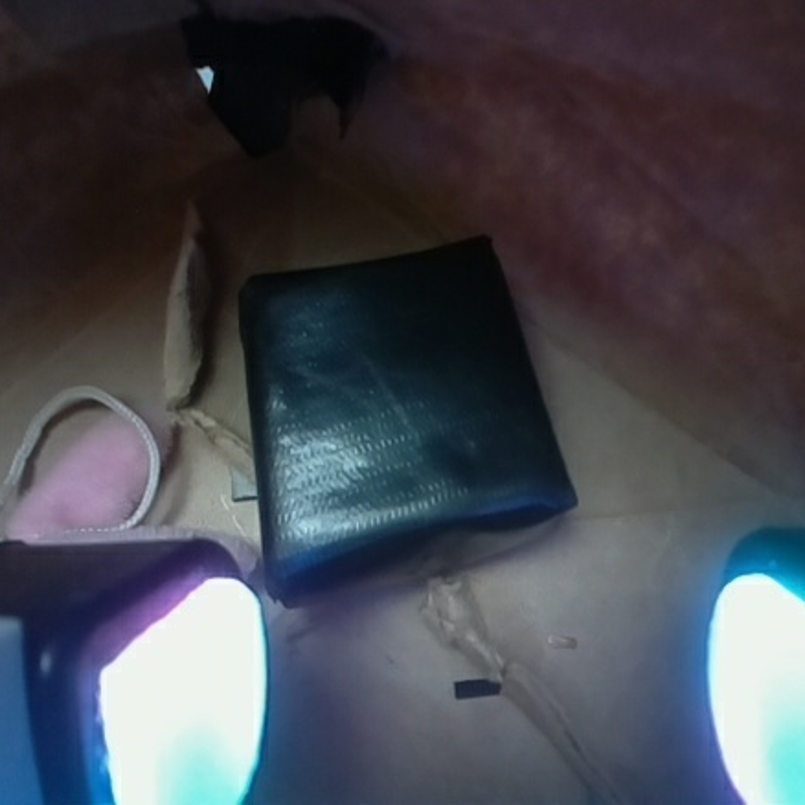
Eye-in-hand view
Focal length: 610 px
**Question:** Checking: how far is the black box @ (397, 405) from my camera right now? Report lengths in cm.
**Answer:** It's roughly 8.8 cm from the lens.

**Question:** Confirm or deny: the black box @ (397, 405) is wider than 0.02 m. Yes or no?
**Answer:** Yes.

